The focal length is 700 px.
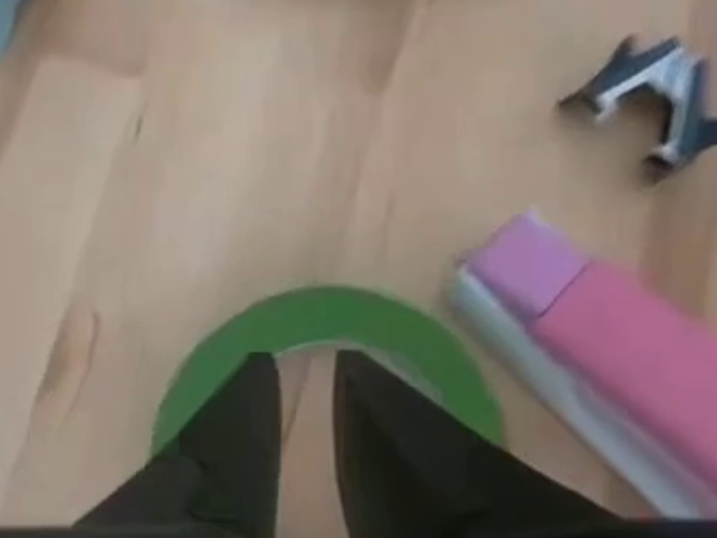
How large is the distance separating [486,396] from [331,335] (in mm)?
55

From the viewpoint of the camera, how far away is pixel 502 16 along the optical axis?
0.958 ft

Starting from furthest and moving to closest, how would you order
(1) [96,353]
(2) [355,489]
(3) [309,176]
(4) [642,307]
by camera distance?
1. (3) [309,176]
2. (1) [96,353]
3. (4) [642,307]
4. (2) [355,489]

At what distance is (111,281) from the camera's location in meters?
0.250

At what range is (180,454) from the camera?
0.069m

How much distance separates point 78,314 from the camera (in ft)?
0.809

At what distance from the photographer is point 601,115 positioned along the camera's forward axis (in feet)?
0.891

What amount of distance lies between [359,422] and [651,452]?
0.174 m

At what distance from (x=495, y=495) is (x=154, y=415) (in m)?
0.204

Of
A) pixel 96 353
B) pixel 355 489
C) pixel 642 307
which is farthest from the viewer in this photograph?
pixel 96 353

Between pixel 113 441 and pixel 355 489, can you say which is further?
pixel 113 441

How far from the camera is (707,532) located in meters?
0.039

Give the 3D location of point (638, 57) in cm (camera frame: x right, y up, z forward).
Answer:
(10.4, 8.0, 28.2)

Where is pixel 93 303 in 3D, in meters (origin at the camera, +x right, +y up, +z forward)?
(-0.098, -0.013, 0.248)

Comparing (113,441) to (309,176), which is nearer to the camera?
(113,441)

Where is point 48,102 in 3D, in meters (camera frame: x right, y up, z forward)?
(-0.120, 0.065, 0.255)

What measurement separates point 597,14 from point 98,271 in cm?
22.4

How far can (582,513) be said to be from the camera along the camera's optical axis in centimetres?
6.4

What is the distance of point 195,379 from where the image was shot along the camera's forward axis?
227 millimetres

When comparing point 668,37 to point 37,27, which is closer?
point 37,27

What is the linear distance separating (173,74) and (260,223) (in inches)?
2.69

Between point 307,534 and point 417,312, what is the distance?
0.089 meters

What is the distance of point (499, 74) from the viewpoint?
288mm
